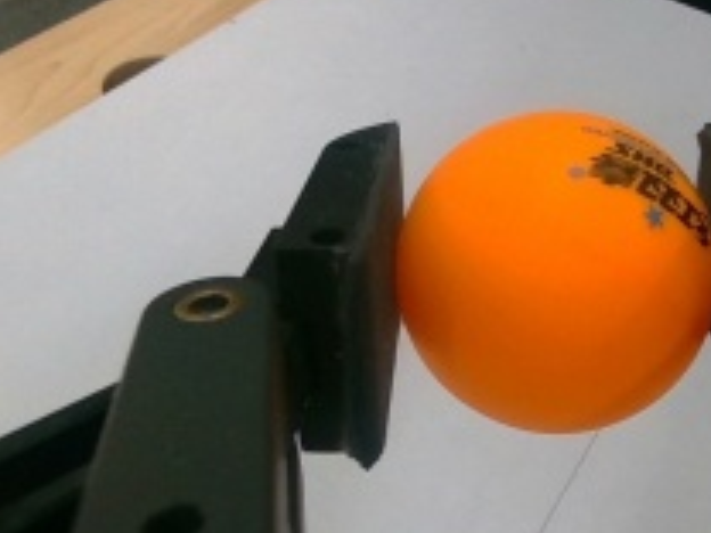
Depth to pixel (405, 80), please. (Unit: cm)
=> Close to 41.7 cm.
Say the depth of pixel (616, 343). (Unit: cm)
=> It's 8.9 cm away.
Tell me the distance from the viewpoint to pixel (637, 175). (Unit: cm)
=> Somewhere near 9.2 cm.
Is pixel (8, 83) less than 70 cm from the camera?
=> Yes
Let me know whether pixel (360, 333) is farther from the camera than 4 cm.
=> Yes
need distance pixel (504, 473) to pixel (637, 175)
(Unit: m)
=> 0.193 m or so.
